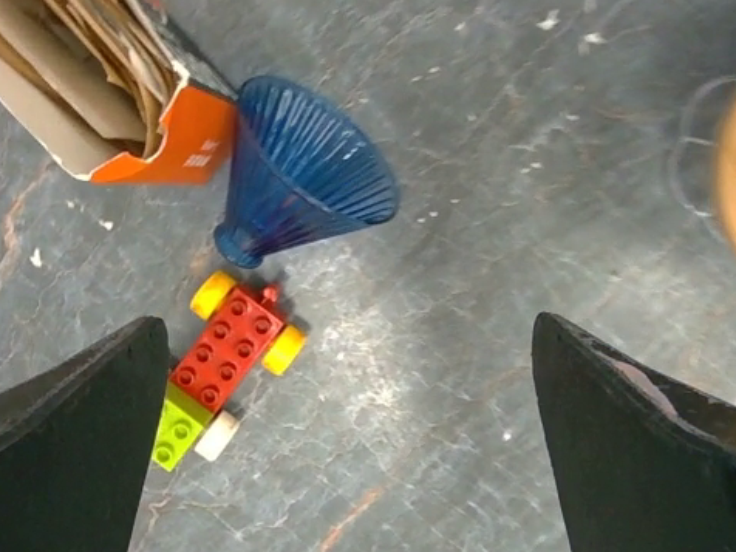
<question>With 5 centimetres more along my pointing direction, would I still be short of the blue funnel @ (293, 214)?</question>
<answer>yes</answer>
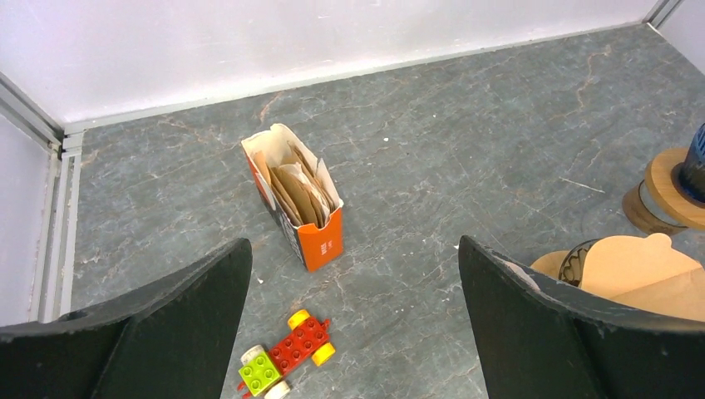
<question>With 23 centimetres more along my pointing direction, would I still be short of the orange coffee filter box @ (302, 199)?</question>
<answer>no</answer>
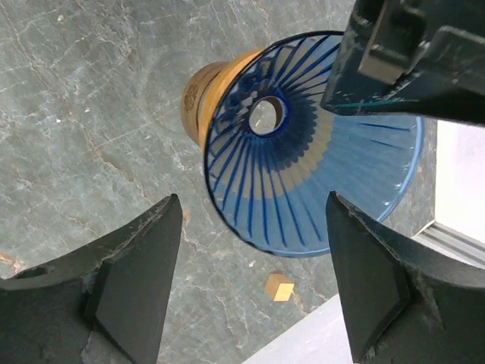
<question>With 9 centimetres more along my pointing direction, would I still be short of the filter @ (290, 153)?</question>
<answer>no</answer>
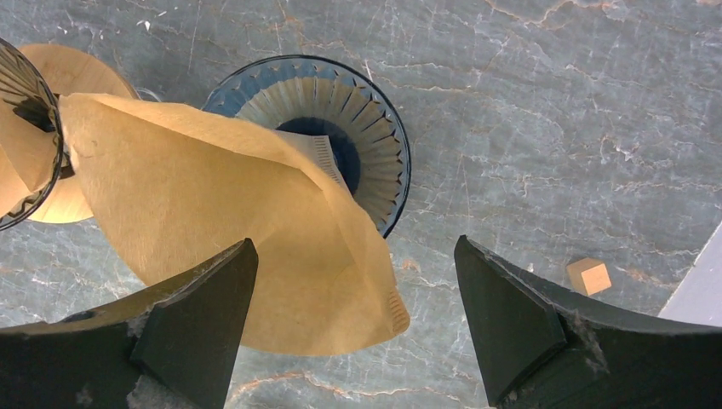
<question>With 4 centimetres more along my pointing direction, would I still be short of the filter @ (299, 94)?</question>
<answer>yes</answer>
